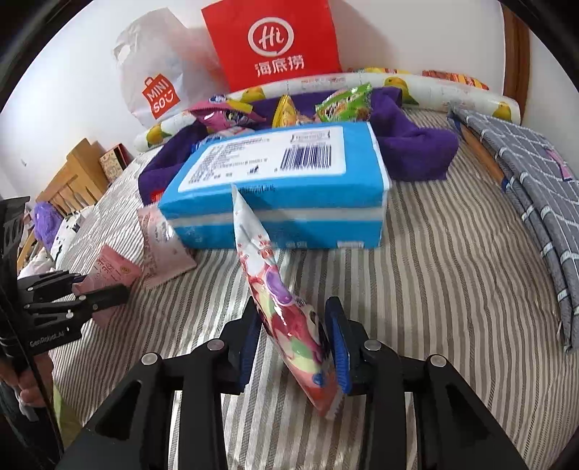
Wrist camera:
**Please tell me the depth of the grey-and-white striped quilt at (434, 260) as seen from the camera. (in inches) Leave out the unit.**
5.1

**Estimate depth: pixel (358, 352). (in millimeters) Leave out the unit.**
73

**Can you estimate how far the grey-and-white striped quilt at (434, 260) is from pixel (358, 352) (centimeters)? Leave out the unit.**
9.7

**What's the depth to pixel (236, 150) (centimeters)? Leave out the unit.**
15.2

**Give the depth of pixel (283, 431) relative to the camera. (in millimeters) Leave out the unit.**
89

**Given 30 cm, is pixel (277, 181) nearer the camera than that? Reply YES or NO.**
YES.

